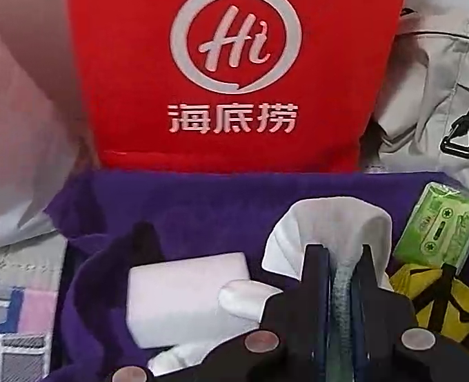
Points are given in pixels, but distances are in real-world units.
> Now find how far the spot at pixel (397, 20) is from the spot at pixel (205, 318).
approx. 23.5 centimetres
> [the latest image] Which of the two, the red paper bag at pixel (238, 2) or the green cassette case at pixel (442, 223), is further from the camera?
the green cassette case
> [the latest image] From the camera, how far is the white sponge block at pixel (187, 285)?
approx. 26.5 centimetres
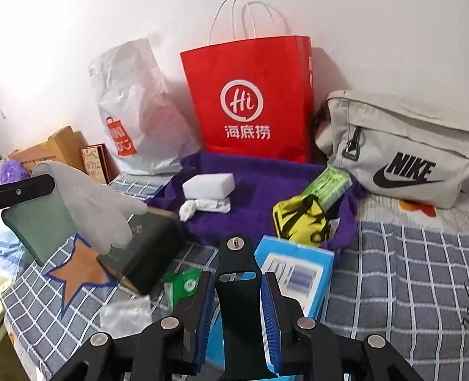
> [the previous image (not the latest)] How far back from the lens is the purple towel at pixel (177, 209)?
approx. 35.4 centimetres
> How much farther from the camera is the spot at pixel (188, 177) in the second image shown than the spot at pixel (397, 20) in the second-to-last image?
20.8 centimetres
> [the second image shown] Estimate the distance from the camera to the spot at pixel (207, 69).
approx. 40.5 centimetres
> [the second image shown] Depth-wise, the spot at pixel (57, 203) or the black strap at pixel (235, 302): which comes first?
the black strap at pixel (235, 302)
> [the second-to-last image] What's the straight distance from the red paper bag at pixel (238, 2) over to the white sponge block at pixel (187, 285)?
approx. 17.9 centimetres
